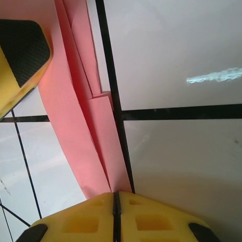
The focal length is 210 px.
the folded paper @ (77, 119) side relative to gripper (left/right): left
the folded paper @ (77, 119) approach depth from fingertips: 2 cm
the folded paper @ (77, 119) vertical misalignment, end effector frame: 3 cm up
